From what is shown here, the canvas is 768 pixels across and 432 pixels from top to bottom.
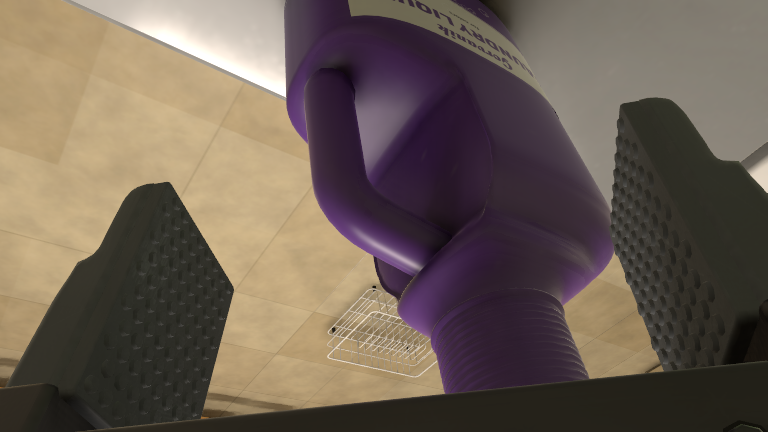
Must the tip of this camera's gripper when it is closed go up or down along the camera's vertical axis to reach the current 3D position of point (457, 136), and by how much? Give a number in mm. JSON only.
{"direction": "up", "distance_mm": 33}

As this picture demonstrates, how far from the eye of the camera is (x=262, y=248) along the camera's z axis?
179.0 cm

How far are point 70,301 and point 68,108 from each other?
145.4cm

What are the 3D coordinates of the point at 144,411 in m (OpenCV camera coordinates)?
(-0.043, 0.035, 0.104)

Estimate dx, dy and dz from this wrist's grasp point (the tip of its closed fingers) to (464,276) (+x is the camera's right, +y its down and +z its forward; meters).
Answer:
(0.027, 0.024, 0.084)

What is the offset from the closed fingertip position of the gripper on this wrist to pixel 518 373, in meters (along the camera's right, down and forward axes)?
(0.041, 0.053, 0.056)

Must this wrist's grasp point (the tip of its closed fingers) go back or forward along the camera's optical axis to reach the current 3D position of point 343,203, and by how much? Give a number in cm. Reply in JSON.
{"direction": "forward", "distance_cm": 8.9}

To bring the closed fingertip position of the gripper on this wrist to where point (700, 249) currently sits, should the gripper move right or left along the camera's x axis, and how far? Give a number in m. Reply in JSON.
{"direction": "right", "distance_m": 0.042}

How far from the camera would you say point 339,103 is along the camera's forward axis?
257mm

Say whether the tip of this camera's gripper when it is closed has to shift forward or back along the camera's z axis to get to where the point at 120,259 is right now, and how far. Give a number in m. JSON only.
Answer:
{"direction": "back", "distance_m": 0.022}

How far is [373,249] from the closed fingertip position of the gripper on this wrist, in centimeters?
9.4

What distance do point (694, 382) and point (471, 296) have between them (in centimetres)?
15.1

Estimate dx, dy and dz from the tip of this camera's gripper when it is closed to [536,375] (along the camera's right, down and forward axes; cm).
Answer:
(4.6, 5.4, 5.5)

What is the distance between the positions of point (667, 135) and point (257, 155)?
1486mm

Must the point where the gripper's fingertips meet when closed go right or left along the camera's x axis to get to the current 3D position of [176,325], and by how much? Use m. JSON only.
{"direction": "left", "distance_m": 0.047}

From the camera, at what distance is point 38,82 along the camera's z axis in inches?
51.01

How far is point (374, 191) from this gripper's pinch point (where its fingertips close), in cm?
9.5

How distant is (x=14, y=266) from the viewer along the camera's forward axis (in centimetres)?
170.2

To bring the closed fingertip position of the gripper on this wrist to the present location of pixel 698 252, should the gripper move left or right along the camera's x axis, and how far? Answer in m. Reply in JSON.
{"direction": "right", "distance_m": 0.042}

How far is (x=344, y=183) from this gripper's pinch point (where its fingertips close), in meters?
0.094
